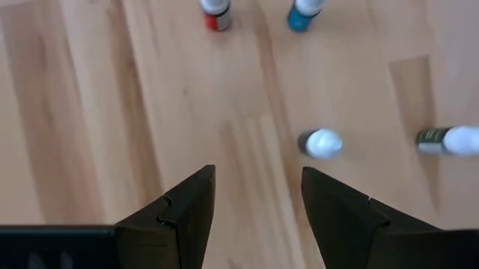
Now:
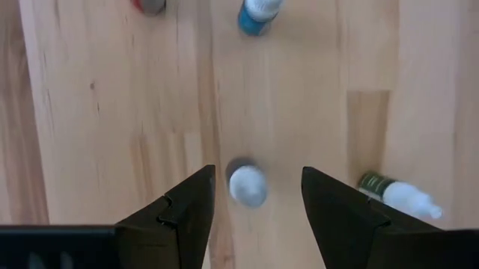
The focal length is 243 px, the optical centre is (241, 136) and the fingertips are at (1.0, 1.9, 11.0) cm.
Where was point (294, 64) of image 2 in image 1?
[339, 48]
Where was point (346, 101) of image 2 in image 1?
[390, 71]
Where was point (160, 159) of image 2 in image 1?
[243, 140]
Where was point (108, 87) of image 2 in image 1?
[197, 90]
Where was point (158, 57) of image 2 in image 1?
[231, 62]
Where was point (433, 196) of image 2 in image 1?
out of view
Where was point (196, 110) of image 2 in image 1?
[266, 98]
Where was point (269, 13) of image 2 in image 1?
[317, 8]
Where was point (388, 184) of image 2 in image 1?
[446, 130]
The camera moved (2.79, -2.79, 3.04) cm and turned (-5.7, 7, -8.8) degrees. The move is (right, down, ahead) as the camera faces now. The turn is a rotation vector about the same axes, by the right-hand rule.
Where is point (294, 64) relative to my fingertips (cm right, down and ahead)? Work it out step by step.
Same point in image 1: (339, 48)
Lens distortion: small
Corrected for the turn = (339, 48) rotated by (5.7, -7, 8.8) degrees = (323, 38)
Parallax in x = 323 − 294 = 29 px
Pixels from centre = 323 − 241 = 82 px
Depth = (focal length × move right − pixels from centre × move ahead) / parallax = (243 × 2.79 − 82 × 3.04) / 29 = (677.97 − 249.28) / 29 = 428.69 / 29 = 14.8 cm
Right of the camera = (x − centre x) × depth / focal length = (294 − 241) × 14.8 / 243 = 3.2 cm
Down from the camera = (y − centre y) × depth / focal length = (64 − 136) × 14.8 / 243 = -4.4 cm
Offset = (right, down, depth) − fingertips = (3.2, -4.4, 14.8) − (1.0, 1.9, 11.0) = (2.2, -6.3, 3.8) cm
Between the fingers? no
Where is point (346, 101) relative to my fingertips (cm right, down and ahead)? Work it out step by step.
Same point in image 1: (390, 71)
Lens distortion: small
Corrected for the turn = (390, 71) rotated by (5.7, -7, 8.8) degrees = (365, 70)
Parallax in y = 70 − 101 = -31 px
Pixels from centre = 70 − 136 = -66 px
Depth = (focal length × move down − pixels from centre × move ahead) / parallax = (243 × (-2.79) − (-66) × 3.04) / (-31) = (-677.97 − (-200.64)) / (-31) = -477.33 / (-31) = 15.4 cm
Right of the camera = (x − centre x) × depth / focal length = (346 − 241) × 15.4 / 243 = 6.7 cm
Down from the camera = (y − centre y) × depth / focal length = (101 − 136) × 15.4 / 243 = -2.2 cm
Offset = (right, down, depth) − fingertips = (6.7, -2.2, 15.4) − (1.0, 1.9, 11.0) = (5.7, -4.1, 4.4) cm
Between the fingers? no
